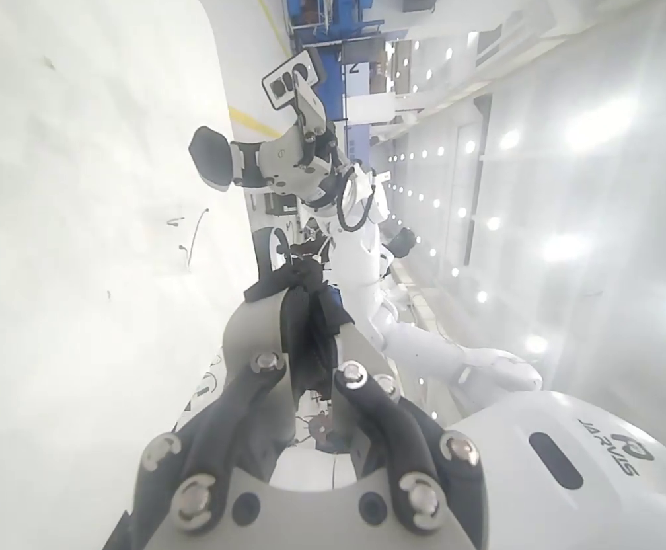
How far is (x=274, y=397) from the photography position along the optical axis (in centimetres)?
8.5

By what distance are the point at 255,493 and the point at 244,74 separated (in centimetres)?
350.4

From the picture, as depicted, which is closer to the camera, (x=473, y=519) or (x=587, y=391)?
(x=473, y=519)

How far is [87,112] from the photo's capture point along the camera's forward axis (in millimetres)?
303

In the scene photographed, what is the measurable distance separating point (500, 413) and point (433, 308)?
571.8 cm

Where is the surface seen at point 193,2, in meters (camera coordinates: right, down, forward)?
(-0.252, -0.480, 0.555)

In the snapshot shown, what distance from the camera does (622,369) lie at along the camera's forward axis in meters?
3.50

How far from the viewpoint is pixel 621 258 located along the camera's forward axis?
3.58 meters

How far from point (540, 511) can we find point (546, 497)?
0.053 feet

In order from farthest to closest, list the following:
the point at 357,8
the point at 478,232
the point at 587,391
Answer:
the point at 478,232, the point at 357,8, the point at 587,391

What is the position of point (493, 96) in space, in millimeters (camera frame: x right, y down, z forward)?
(2682, -2964, 5428)

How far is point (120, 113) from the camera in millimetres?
352

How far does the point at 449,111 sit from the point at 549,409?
6.88 m

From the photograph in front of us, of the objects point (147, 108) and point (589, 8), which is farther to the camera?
point (589, 8)

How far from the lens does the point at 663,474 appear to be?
0.30m

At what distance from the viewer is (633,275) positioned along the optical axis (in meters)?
3.46

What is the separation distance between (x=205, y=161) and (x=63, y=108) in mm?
137

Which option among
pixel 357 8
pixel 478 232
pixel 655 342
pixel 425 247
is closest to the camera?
pixel 655 342

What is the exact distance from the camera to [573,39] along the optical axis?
4.18m

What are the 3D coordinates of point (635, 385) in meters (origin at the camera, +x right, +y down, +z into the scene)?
(3.332, 1.251, 3.363)

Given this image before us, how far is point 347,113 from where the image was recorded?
561.7cm

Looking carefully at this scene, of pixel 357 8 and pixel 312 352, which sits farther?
pixel 357 8

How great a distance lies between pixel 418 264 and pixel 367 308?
6334mm
